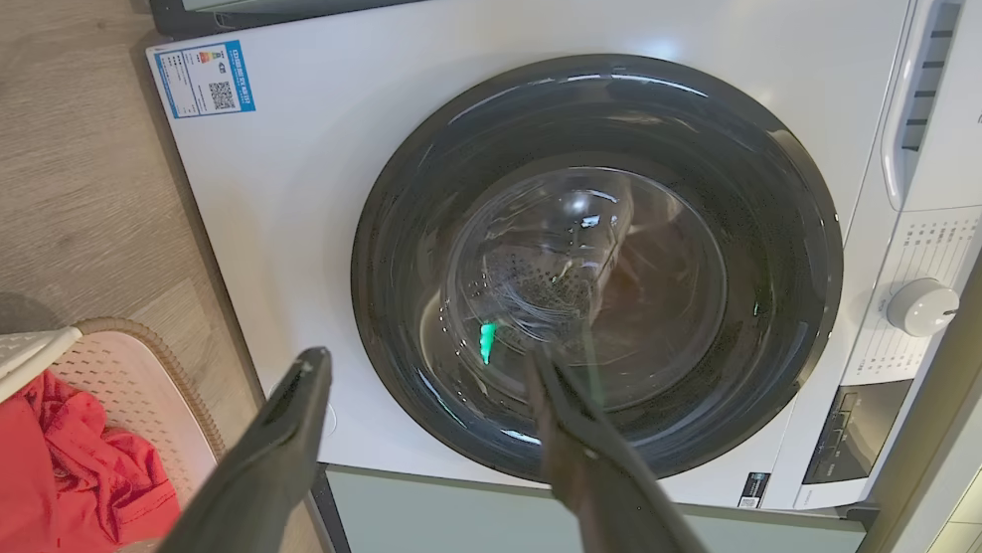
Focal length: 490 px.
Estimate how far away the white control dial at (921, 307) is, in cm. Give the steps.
Real size: about 5.4 cm
Edge pixels: (907, 334), (936, 281)
Apparent size = sqrt((936 - 907)^2 + (334 - 281)^2) = 60 px
Distance from the camera = focal length * real size / apparent size = 490 * 5.4 / 60 = 44.1 cm
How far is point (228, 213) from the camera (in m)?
0.591
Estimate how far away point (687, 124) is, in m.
0.400
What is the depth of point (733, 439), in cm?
52.2
